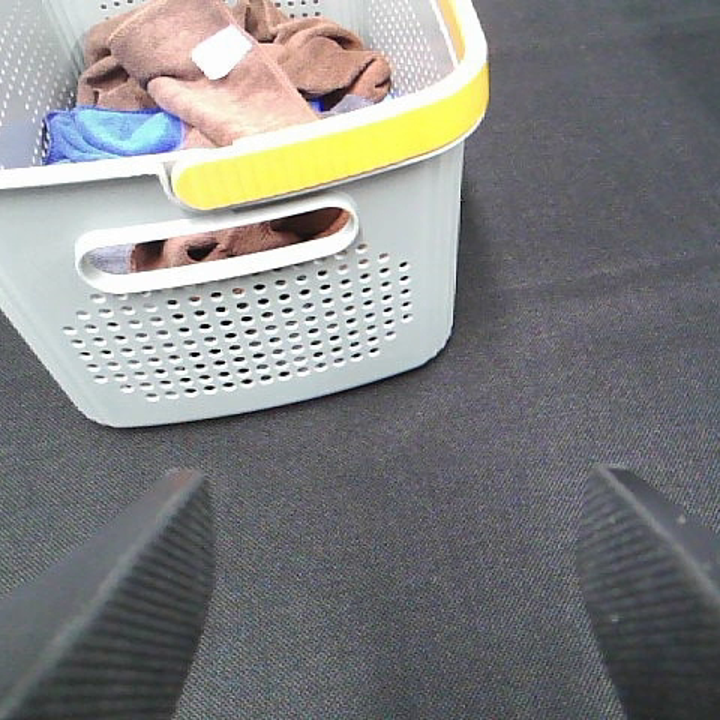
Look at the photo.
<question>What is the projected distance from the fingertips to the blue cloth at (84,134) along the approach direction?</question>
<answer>roughly 0.392m</answer>
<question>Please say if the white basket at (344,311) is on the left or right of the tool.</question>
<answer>left</answer>
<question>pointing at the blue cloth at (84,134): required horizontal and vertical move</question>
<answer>left: 0.192m, then up: 0.019m</answer>
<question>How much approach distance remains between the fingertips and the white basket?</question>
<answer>roughly 0.251m</answer>
